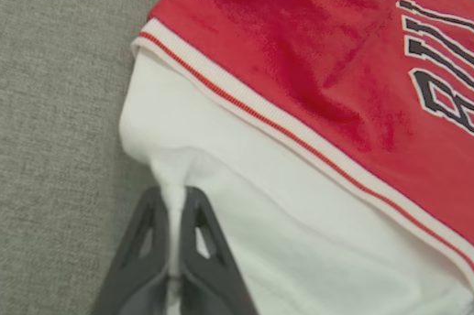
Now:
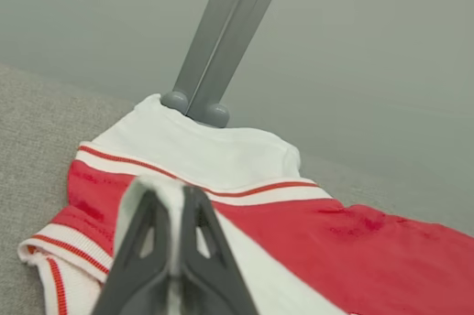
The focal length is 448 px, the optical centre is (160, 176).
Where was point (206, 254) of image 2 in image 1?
on the gripper
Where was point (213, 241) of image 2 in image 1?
on the gripper
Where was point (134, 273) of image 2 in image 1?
on the gripper
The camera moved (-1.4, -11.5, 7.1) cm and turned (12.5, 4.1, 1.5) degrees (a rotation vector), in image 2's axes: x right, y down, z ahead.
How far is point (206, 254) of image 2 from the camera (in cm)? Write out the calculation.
In image 1: it moves with the camera, so can't triangulate
Depth by eye ≈ 8.5 cm
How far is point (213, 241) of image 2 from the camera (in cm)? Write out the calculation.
In image 1: it moves with the camera, so can't triangulate
Depth by eye ≈ 8.8 cm
